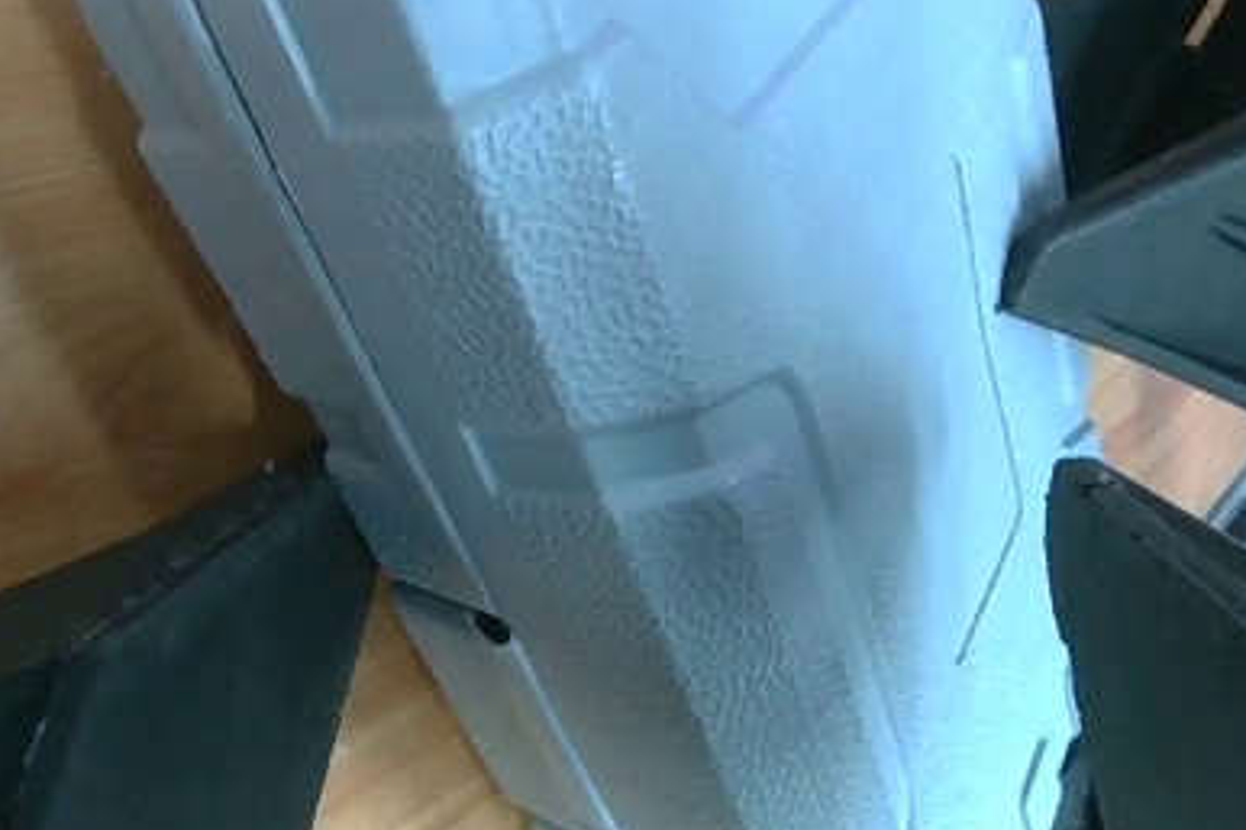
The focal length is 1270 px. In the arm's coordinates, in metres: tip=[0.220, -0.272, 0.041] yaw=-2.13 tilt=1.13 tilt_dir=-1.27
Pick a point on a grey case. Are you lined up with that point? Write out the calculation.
Grey case: at (566, 20)
Where the gripper would land if lowered straight down: (704, 471)
Gap right in the picture ≈ -0.048 m
Gap up in the picture ≈ 0.047 m
Picture right, in the arm's axes = (cos(yaw), sin(yaw)) = (cos(-2.13), sin(-2.13)) = (-0.531, -0.848)
Picture up, in the arm's axes = (-sin(yaw), cos(yaw)) = (0.848, -0.531)
Move = gap right × picture right + gap up × picture up = -0.048 × (-0.531, -0.848) + 0.047 × (0.848, -0.531) = (0.065, 0.016) m
New position = tip + move = (0.220, -0.272) + (0.065, 0.016) = (0.285, -0.256) m
Distance to move = √(0.065² + 0.016²) = 0.067 m
Lined up (within 0.02 m)? 0.067 ≥ 0.02, so no
